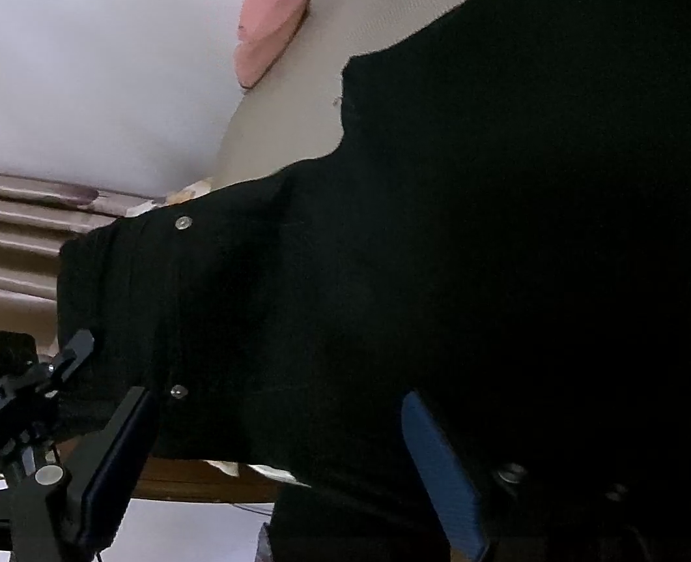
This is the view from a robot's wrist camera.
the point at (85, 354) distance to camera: 0.20 m
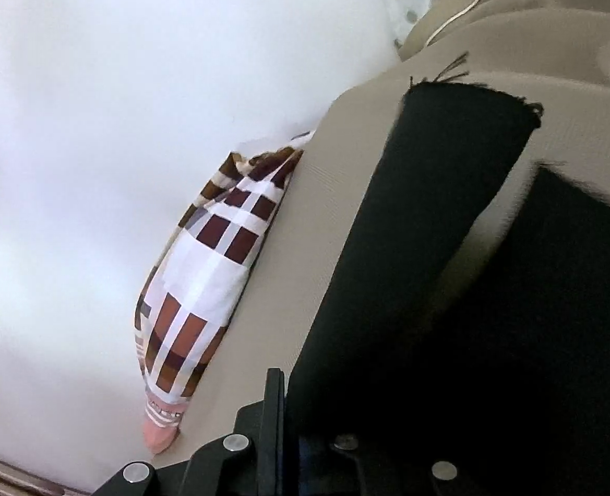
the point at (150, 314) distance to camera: 0.51 m
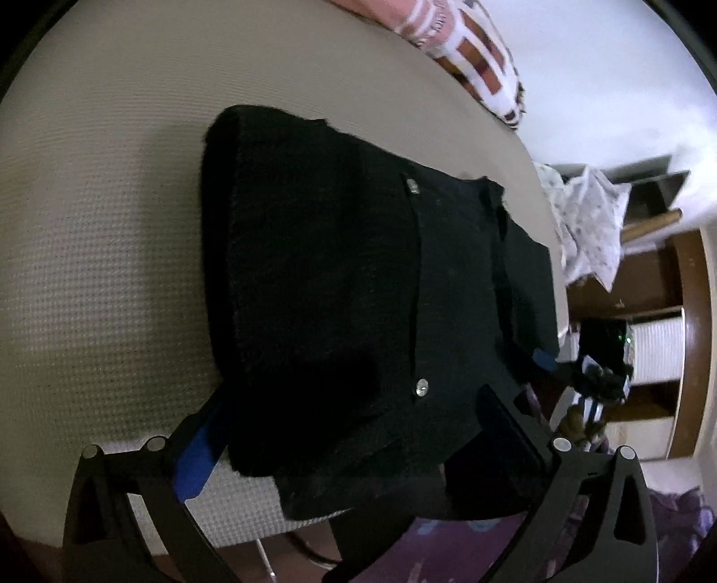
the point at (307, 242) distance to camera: 0.10 m
